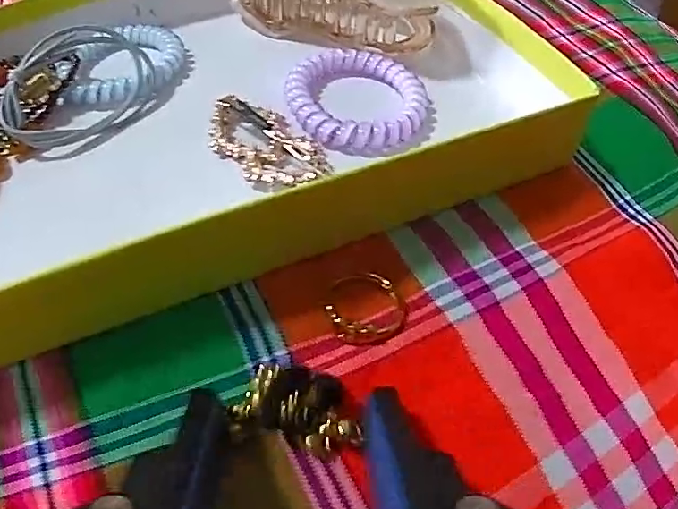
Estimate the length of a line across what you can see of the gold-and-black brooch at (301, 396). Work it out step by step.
Actual span ≈ 1.9 cm
Endpoints: (291, 445), (307, 368)
Span in the image = √((307 − 291)² + (445 − 368)²) = 79 px
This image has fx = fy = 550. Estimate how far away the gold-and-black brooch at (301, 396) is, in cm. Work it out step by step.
Depth = focal length × actual span / span in the image = 550 × 1.9 / 79 = 13.2 cm
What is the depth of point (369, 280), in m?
0.15
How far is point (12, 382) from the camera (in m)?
0.13
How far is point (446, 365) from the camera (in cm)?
13.4
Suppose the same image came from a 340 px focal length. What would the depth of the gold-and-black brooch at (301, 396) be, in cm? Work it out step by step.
Depth = focal length × actual span / span in the image = 340 × 1.9 / 79 = 8.2 cm
